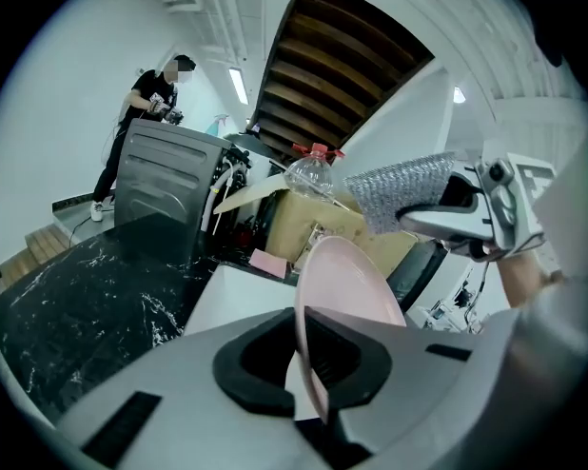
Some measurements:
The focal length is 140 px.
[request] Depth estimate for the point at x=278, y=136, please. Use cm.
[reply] ~188.1 centimetres.
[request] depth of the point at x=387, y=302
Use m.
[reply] ~0.180 metres.
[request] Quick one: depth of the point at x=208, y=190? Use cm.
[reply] ~48.2 centimetres.
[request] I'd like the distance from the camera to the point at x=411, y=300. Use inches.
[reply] ~45.5 inches.
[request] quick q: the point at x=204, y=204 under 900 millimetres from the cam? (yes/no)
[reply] Yes.
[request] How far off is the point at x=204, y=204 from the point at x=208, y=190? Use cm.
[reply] ~5.5 centimetres.
